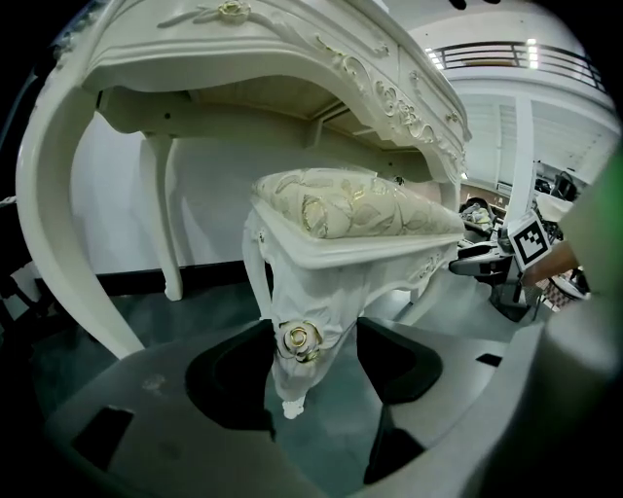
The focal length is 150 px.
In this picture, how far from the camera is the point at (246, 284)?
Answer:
0.589 metres
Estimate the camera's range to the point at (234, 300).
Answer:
0.501 metres
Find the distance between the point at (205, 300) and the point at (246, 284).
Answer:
0.176 metres
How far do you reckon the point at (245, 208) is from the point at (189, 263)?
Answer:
0.305 metres
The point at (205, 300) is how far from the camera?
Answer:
0.462 metres
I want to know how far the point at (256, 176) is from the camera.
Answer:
0.460 metres
